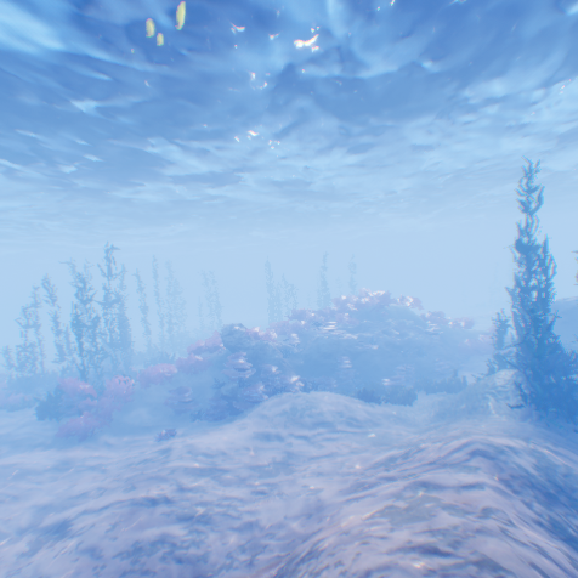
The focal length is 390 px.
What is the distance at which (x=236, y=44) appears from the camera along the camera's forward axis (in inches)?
457

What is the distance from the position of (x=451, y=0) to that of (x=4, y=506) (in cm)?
1797

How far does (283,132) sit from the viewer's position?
1877 cm

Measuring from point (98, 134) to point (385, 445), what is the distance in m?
16.7

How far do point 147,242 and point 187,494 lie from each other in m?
53.6

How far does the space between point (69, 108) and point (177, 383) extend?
1226 cm

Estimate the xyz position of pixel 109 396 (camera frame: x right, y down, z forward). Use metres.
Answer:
(-8.10, 4.87, 16.80)

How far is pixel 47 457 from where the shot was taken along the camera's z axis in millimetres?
13173

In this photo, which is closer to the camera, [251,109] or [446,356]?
[251,109]

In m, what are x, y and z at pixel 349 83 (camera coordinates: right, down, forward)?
(2.09, -7.30, 14.57)

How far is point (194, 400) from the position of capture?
1770 cm

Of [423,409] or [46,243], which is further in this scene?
[46,243]

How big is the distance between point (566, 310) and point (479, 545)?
69.8 ft

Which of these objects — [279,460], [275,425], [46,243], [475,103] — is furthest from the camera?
[46,243]

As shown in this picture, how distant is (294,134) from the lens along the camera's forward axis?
62.5 ft

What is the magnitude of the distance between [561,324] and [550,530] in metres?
19.1

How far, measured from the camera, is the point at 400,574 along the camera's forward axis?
3.35m

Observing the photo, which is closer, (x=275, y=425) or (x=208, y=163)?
(x=275, y=425)

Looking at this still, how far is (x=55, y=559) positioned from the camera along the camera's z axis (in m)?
6.80

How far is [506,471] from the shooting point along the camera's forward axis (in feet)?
21.5

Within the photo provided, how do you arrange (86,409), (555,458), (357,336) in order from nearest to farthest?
(555,458), (86,409), (357,336)

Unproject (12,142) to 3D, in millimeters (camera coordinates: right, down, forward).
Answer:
(-12185, -6378, 16939)

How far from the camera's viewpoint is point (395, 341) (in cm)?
2266
